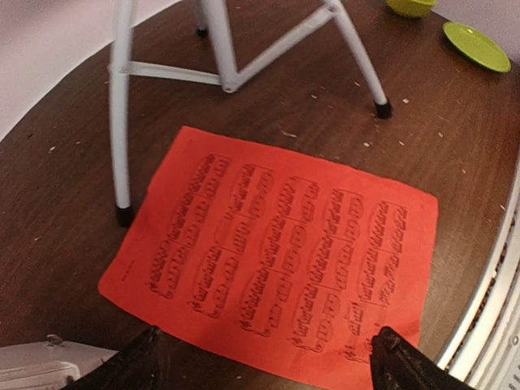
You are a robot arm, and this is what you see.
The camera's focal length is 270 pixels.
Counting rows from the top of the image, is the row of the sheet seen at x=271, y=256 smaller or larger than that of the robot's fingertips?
smaller
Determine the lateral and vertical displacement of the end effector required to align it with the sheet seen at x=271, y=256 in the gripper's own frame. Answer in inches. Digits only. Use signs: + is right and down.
(0.1, 2.2)
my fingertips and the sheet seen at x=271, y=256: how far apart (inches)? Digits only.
5.8
